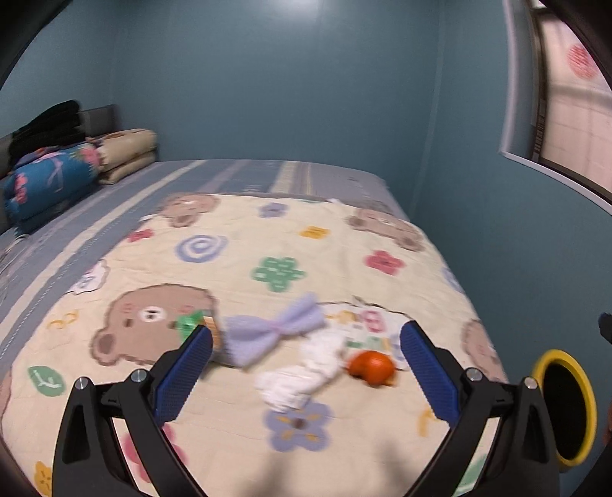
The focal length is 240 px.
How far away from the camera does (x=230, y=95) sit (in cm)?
129.5

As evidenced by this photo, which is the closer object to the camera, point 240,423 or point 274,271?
point 240,423

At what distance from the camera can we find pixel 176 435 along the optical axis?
7.12 inches

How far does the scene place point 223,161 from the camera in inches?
58.32

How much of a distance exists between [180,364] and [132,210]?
95.6 cm

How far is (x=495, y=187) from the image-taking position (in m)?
0.71

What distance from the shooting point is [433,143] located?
1283 millimetres

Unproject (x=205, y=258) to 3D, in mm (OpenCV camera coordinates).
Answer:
(-209, -4, 460)

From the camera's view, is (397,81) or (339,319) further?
(397,81)

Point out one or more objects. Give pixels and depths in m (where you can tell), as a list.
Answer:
- dark garment [50,126]
- orange scrap [372,367]: 0.269 m
- cream quilt [268,245]: 0.511 m
- crumpled white tissue [302,379]: 0.262 m

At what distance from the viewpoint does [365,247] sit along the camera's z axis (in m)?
0.53

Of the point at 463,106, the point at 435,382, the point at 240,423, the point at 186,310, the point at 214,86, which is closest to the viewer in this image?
the point at 435,382

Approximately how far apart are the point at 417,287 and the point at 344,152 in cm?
132.1

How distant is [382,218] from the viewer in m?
0.66

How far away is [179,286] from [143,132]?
169.6 cm

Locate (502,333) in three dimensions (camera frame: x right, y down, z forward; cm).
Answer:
(70.9, 26.8, 59.9)

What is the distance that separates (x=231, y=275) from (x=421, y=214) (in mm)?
1454

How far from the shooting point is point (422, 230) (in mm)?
1439
